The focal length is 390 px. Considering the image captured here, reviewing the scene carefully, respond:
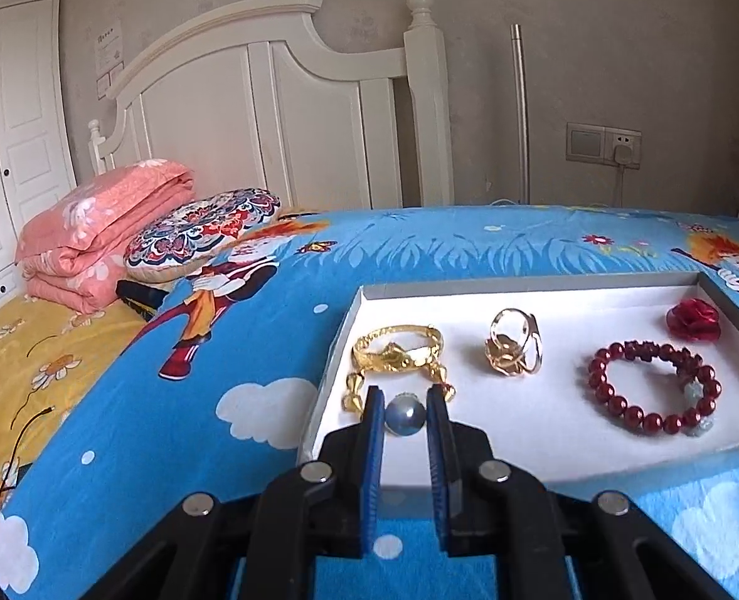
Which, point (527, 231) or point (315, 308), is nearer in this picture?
point (315, 308)

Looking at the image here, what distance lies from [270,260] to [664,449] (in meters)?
0.41

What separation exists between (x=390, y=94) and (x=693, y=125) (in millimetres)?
699

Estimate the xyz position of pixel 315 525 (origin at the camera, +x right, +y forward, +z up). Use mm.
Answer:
(-12, 67, -44)

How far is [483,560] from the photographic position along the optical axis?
131 mm

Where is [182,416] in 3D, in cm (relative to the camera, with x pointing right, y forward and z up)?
(-13.0, 23.6, -7.9)

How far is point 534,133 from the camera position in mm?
743

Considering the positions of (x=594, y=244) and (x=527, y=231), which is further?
(x=527, y=231)

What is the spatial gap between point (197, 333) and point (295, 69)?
799 millimetres

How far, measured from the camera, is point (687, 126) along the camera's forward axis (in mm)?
566

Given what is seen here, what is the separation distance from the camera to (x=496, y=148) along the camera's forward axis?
2.613 ft

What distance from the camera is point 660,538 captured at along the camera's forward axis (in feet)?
0.15

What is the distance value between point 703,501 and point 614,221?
413 millimetres

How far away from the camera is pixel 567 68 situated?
63.9 cm

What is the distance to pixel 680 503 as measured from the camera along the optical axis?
12.2 centimetres

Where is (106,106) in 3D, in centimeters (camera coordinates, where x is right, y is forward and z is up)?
(-117.8, 125.1, 83.6)

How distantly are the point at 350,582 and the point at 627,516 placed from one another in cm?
12.5

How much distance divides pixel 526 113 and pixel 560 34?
0.22 meters

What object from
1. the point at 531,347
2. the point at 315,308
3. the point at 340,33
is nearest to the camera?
the point at 531,347

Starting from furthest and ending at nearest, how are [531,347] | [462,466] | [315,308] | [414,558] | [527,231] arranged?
[527,231] → [315,308] → [531,347] → [414,558] → [462,466]

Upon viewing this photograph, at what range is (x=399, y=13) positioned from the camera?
0.72m

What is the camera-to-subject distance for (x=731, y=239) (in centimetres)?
35.7

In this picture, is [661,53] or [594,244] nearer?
[594,244]
